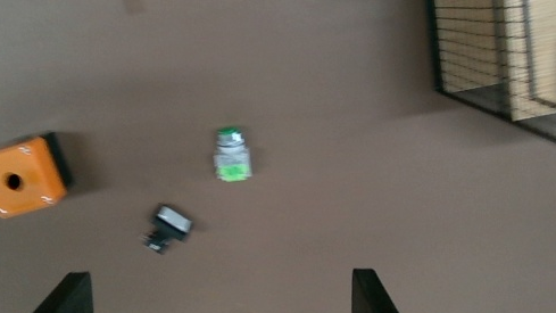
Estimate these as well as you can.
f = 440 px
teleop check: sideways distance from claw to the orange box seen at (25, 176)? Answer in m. Left: 0.253 m.
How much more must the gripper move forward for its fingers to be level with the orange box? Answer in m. 0.341 m.
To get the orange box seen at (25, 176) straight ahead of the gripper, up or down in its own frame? Down.
